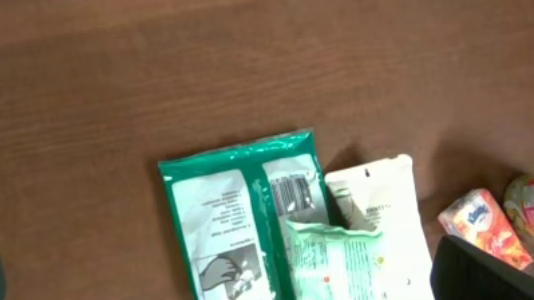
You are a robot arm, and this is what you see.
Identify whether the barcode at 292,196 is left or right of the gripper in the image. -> Right
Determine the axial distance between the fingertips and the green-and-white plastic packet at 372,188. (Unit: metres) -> Around 0.238 metres
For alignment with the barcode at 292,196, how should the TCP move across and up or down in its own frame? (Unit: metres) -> Right 0.062 metres; down 0.160 metres
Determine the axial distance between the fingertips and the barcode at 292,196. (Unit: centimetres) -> Around 23.3 centimetres
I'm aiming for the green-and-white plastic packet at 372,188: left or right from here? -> Right
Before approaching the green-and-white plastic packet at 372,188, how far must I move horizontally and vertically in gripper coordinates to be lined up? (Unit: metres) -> Right 0.132 metres; down 0.155 metres
